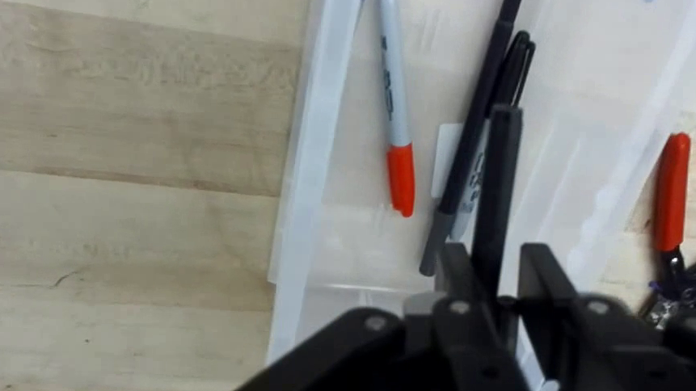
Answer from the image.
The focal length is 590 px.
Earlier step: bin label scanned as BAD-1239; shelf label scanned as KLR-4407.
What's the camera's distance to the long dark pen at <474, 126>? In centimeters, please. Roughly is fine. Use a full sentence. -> From where the picture was taken, the long dark pen at <474, 126> is about 34 centimeters away.
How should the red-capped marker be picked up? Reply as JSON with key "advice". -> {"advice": "Grip it across the barrel rather than by the cap, so the cap doesn't pull off."}
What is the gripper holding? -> a dark, pen-like stick
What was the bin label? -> The bin label was BAD-1239.
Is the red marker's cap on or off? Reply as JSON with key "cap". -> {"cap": "on"}
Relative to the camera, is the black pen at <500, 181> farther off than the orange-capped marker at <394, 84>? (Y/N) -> N
